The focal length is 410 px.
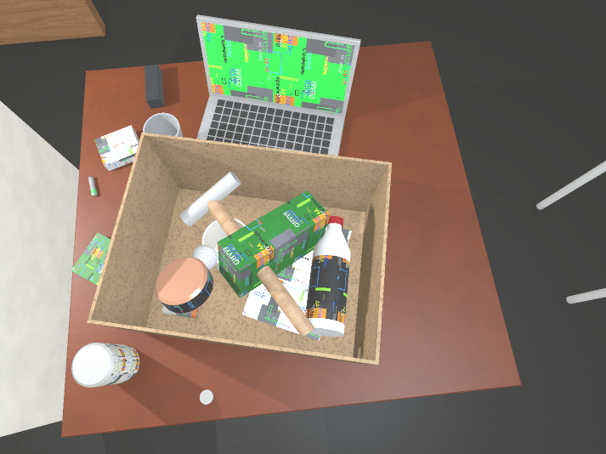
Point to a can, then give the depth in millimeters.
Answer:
[184,285], 613 millimeters

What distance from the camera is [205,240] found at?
727mm

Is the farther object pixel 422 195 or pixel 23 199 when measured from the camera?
pixel 23 199

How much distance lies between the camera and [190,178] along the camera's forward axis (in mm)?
797

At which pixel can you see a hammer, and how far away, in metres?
(232,227), 0.648 metres

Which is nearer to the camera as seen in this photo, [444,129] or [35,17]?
[444,129]

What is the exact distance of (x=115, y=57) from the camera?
74.13 inches

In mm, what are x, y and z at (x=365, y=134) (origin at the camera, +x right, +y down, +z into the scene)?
(138, -203, 907)

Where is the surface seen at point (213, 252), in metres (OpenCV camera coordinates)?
(-0.148, 0.043, 0.677)

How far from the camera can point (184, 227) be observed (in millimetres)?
828

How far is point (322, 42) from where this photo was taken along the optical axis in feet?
2.474

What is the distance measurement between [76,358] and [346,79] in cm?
69.0

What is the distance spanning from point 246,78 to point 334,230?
0.389 metres

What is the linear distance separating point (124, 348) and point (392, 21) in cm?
189.9

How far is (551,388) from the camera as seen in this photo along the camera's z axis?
1.494 metres

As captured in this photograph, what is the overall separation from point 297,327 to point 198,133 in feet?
1.619

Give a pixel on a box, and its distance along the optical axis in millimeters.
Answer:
[272,241], 623 millimeters

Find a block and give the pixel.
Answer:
(154, 86)

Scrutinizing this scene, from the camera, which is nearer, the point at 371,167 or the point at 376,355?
the point at 376,355

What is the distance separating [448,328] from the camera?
785 mm

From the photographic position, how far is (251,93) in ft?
2.918
